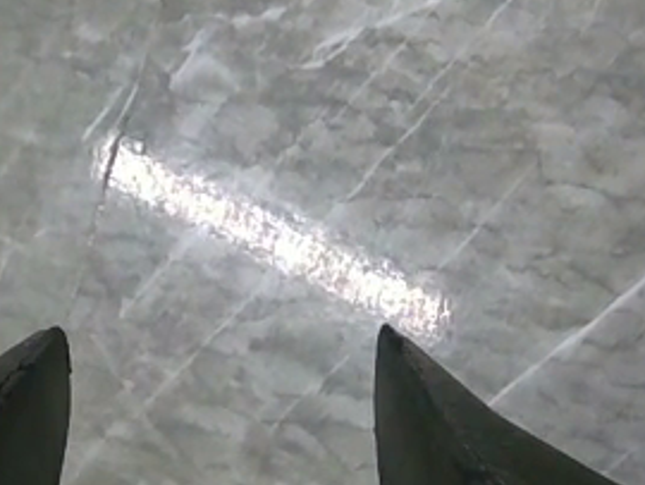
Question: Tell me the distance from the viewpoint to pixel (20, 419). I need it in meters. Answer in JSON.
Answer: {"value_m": 0.115}

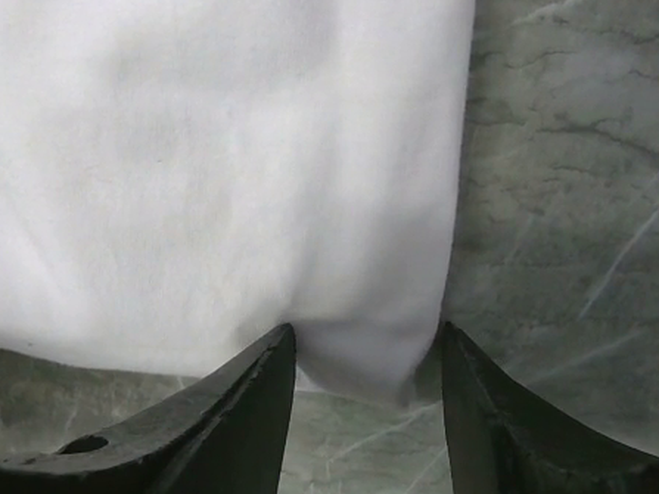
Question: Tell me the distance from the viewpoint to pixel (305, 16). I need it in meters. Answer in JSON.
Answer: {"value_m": 0.113}

